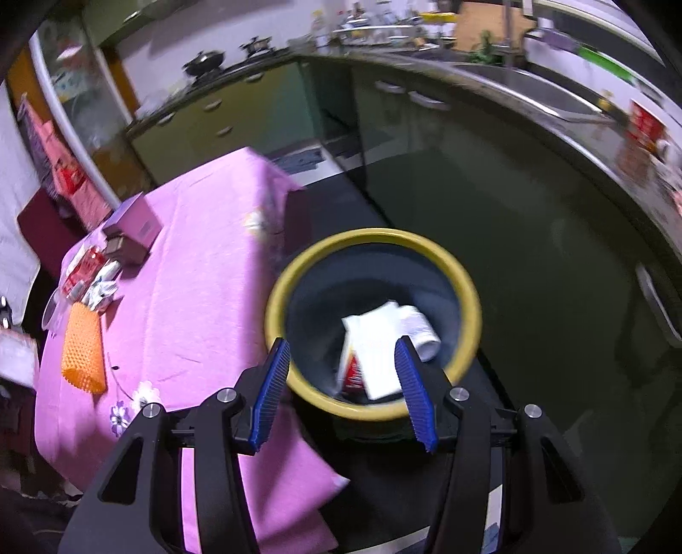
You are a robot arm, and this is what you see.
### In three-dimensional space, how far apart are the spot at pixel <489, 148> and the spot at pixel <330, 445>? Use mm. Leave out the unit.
929

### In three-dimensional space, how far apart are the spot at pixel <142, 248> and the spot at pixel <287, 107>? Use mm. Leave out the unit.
1672

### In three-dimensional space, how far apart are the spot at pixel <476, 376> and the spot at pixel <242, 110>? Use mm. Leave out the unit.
1978

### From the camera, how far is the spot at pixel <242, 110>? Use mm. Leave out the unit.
1417

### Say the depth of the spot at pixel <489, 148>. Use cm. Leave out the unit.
40

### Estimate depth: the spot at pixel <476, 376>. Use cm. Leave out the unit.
79

